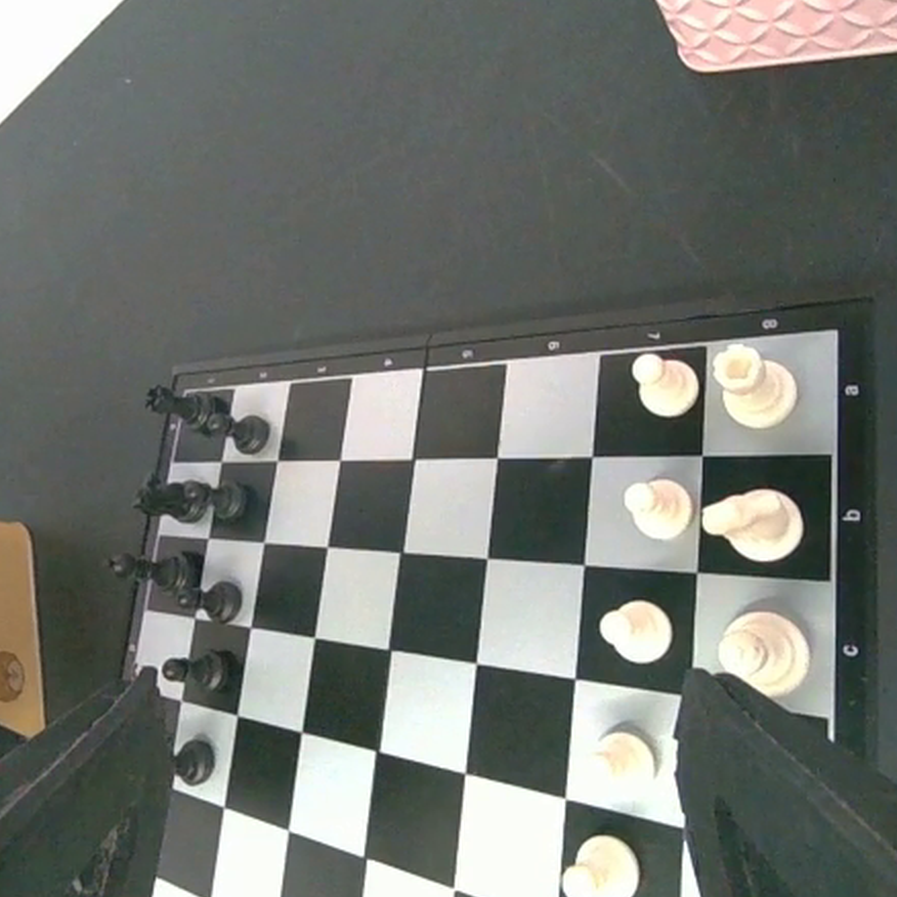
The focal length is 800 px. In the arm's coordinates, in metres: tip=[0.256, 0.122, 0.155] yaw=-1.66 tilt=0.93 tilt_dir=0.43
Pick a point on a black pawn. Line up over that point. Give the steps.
Black pawn: at (224, 599)
Where the gripper would land: (727, 710)
Error right in the image ~ -0.168 m
Error up in the image ~ 0.038 m
Image right, in the arm's axes = (cos(yaw), sin(yaw)) = (cos(-1.66), sin(-1.66)) = (-0.089, -0.996)
Image up, in the arm's axes = (-sin(yaw), cos(yaw)) = (0.996, -0.089)
Move = error right * image right + error up * image up = -0.168 * (-0.089, -0.996) + 0.038 * (0.996, -0.089) = (0.053, 0.164) m
Target = tip + move = (0.256, 0.122) + (0.053, 0.164) = (0.309, 0.286) m
Distance to move = sqrt(0.053**2 + 0.164**2) = 0.172 m
Lined up to begin with (within 0.02 m)? 0.172 >= 0.02, so no
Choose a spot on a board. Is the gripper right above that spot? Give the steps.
Board: at (433, 551)
Where the gripper would land: (727, 710)
Error right in the image ~ -0.082 m
Error up in the image ~ 0.048 m
Image right, in the arm's axes = (cos(yaw), sin(yaw)) = (cos(-1.66), sin(-1.66)) = (-0.089, -0.996)
Image up, in the arm's axes = (-sin(yaw), cos(yaw)) = (0.996, -0.089)
Move = error right * image right + error up * image up = -0.082 * (-0.089, -0.996) + 0.048 * (0.996, -0.089) = (0.055, 0.077) m
Target = tip + move = (0.256, 0.122) + (0.055, 0.077) = (0.311, 0.199) m
Distance to move = sqrt(0.055**2 + 0.077**2) = 0.095 m
Lined up (within 0.02 m)? 0.095 >= 0.02, so no
